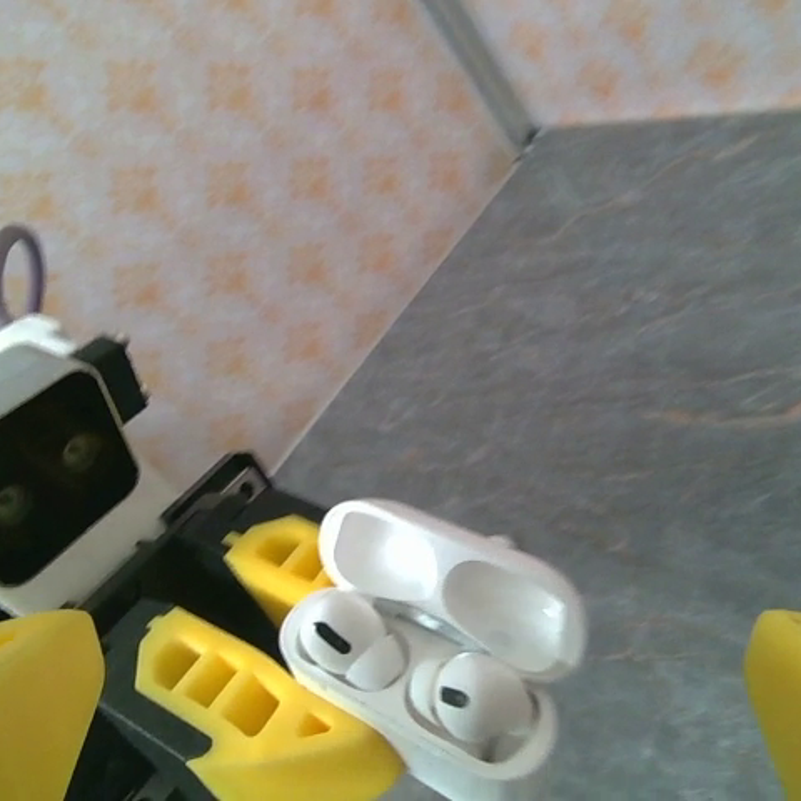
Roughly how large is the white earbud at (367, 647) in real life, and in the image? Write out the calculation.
Real size ≈ 2.2 cm
Opposite edges: (305, 610), (402, 669)
Apparent size = √((402 − 305)² + (669 − 610)²) = 114 px
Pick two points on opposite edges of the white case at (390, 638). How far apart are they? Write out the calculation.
Real size ≈ 5.4 cm
Opposite edges: (297, 605), (550, 696)
Apparent size = √((550 − 297)² + (696 − 605)²) = 269 px
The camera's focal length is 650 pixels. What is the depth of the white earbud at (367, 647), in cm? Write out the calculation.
Depth = focal length × real size / apparent size = 650 × 2.2 / 114 = 12.5 cm
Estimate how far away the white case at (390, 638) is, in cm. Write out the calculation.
Depth = focal length × real size / apparent size = 650 × 5.4 / 269 = 13.0 cm
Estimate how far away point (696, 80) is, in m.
0.635
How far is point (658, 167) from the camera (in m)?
0.627
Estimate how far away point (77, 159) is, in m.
0.614
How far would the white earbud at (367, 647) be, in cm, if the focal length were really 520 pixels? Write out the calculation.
Depth = focal length × real size / apparent size = 520 × 2.2 / 114 = 10.0 cm
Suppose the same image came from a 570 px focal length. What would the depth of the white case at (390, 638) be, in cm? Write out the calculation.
Depth = focal length × real size / apparent size = 570 × 5.4 / 269 = 11.4 cm
